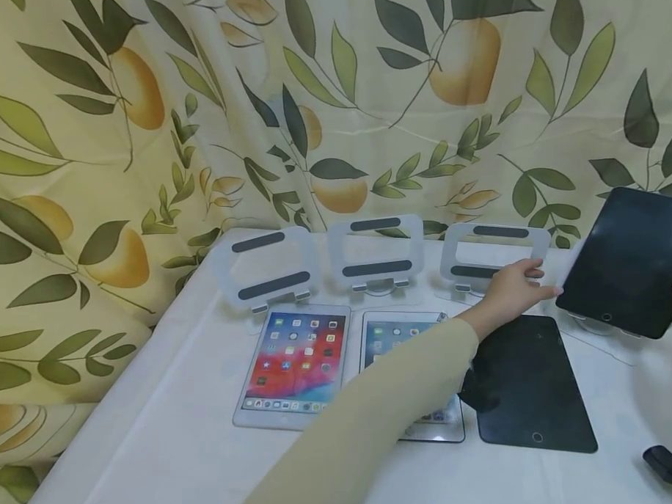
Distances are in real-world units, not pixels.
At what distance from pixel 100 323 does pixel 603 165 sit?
30.54 inches

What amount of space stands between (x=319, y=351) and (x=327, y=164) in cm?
33.8

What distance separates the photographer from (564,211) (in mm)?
576

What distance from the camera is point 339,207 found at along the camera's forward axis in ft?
2.20

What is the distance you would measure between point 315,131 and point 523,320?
18.28 inches

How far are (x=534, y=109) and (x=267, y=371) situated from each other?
55.5cm

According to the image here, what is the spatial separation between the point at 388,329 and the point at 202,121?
49.5 centimetres

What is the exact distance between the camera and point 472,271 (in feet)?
1.78

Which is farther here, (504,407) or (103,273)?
(103,273)

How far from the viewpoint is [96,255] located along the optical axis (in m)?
0.54

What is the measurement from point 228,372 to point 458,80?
1.807ft

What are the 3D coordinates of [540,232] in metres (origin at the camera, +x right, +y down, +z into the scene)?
(0.295, -0.031, 0.483)

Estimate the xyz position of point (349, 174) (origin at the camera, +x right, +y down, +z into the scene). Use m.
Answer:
(0.024, -0.149, 0.603)

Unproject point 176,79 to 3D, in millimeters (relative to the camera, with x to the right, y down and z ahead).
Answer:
(-247, -299, 569)

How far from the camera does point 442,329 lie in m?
0.36

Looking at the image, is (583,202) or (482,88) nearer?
(482,88)

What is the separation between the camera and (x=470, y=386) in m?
0.36

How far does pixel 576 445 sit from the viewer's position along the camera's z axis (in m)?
0.39

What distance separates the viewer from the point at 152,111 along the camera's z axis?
0.54 meters

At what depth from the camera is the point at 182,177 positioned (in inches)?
23.87

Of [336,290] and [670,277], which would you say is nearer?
[670,277]

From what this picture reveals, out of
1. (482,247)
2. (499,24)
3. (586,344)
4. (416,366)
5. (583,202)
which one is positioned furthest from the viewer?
(482,247)

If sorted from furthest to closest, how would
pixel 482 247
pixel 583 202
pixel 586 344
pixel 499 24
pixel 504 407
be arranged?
pixel 482 247 → pixel 583 202 → pixel 586 344 → pixel 504 407 → pixel 499 24
